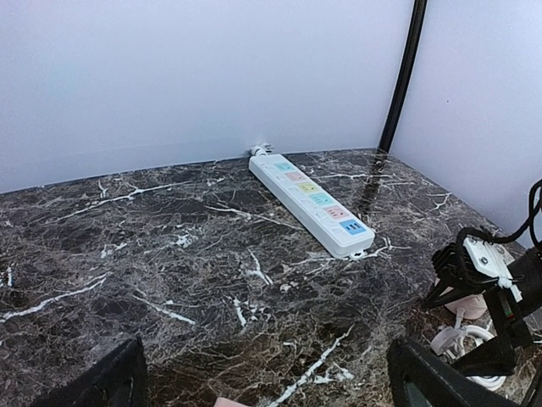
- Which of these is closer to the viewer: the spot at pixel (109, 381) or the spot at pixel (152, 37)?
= spot at pixel (109, 381)
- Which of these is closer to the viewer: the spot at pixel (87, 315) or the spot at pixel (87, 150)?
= spot at pixel (87, 315)
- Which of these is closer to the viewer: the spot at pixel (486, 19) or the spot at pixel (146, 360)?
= spot at pixel (146, 360)
